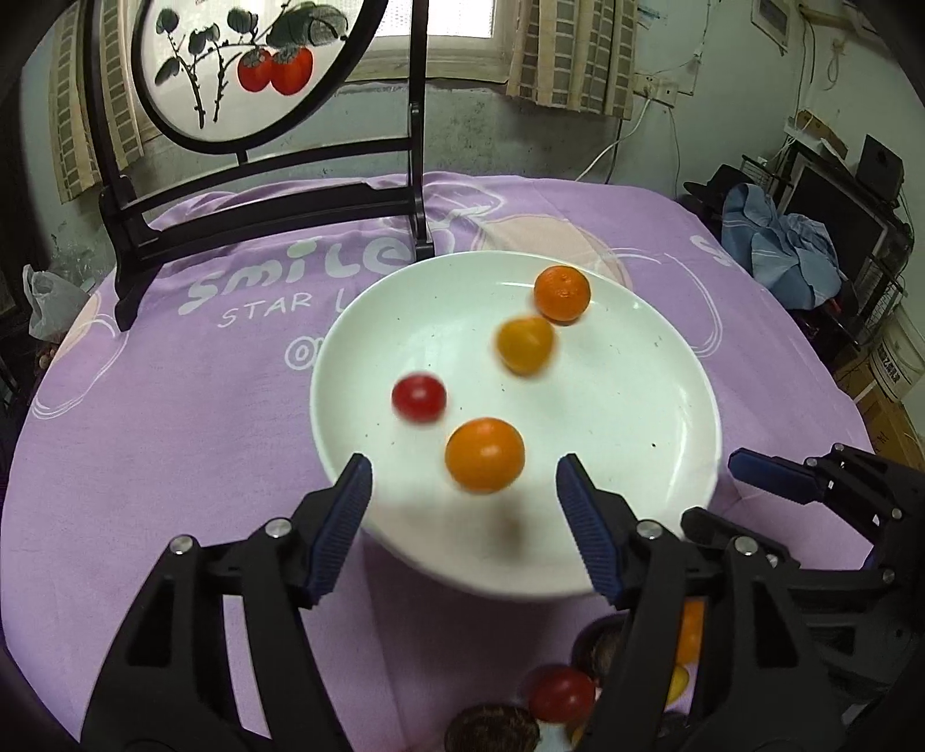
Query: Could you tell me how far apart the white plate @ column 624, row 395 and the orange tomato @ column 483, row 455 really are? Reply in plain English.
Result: roughly 12.6 cm
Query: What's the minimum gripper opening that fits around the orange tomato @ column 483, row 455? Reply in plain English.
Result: 3.7 cm, roughly.
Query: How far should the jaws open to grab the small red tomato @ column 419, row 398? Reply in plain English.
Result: About 3.0 cm across.
